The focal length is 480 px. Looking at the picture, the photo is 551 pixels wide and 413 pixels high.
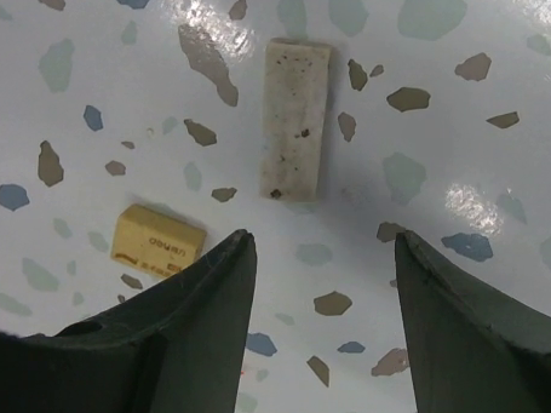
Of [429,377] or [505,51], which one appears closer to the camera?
[429,377]

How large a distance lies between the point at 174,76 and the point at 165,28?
0.02m

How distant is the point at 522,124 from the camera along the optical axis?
0.15m

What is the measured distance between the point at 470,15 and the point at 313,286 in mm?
118

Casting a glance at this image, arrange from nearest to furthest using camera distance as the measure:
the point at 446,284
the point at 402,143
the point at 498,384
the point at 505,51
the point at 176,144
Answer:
the point at 498,384 → the point at 446,284 → the point at 505,51 → the point at 402,143 → the point at 176,144

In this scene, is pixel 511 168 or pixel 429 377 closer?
pixel 429 377

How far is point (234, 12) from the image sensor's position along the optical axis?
15.5 centimetres

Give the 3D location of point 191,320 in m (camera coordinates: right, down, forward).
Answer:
(-0.014, 0.019, 0.084)

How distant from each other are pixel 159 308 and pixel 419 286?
0.06 m

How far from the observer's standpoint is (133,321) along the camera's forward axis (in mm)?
82

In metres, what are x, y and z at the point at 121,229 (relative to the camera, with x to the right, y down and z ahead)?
(-0.058, 0.009, 0.190)

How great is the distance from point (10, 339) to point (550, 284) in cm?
18.2

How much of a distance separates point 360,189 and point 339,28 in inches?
2.25

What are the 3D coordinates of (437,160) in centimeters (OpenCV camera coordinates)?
(5.7, -1.6, 16.1)

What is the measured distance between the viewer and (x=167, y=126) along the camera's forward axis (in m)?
0.18

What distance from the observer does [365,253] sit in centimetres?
18.5

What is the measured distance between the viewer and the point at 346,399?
0.22m

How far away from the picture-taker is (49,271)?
0.741ft

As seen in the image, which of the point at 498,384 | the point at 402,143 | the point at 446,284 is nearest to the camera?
the point at 498,384

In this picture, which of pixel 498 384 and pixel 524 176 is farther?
pixel 524 176

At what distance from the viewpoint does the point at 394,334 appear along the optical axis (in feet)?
0.65

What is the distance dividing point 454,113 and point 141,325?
0.12 meters

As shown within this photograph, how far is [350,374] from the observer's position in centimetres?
21.5
